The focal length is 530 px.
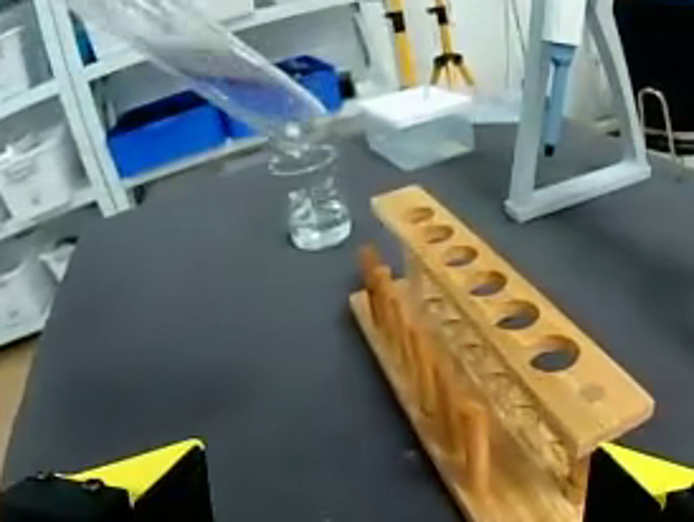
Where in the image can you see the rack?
(497, 363)

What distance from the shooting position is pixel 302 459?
0.957 ft

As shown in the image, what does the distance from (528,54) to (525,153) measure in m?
0.088

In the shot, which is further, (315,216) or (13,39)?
(13,39)

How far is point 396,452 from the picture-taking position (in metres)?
0.281

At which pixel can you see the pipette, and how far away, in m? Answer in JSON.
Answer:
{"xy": [561, 3], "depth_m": 0.331}

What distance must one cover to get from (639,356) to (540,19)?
27.8cm

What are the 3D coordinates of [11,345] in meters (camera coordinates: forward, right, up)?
(2.045, -1.520, -0.373)

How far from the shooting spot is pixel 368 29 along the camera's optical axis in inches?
88.14

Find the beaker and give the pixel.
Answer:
(310, 196)

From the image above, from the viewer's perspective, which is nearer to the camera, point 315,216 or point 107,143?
point 315,216

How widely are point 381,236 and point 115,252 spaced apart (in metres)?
0.343

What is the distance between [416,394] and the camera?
0.299m

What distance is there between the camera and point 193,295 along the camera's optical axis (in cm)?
48.5

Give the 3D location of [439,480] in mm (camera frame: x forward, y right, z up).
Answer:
(259, 46, -114)

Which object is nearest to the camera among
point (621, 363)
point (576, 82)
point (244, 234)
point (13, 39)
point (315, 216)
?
point (621, 363)

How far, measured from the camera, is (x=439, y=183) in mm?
575

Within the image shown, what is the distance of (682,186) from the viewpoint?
45.2cm

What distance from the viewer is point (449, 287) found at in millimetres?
256

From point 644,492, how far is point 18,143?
6.999 feet
